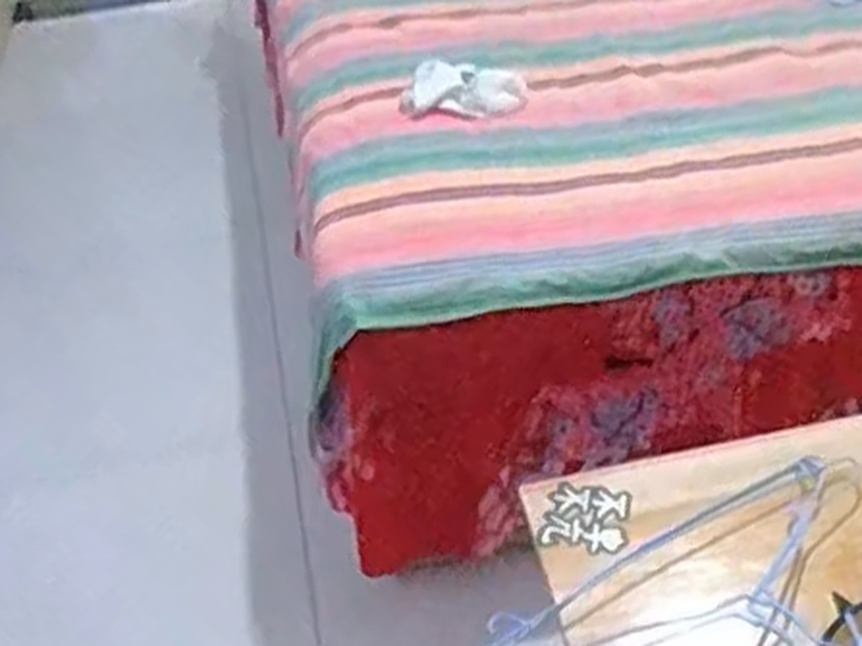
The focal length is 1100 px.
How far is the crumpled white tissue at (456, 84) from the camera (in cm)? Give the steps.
Opposite edges: (400, 94), (527, 97)
Real size ≈ 17.5 cm
Size in pixels = √((527 − 400)² + (97 − 94)²) = 127 px
Depth = focal length × real size ÷ size in pixels = 1100 × 17.5 ÷ 127 = 151.6 cm
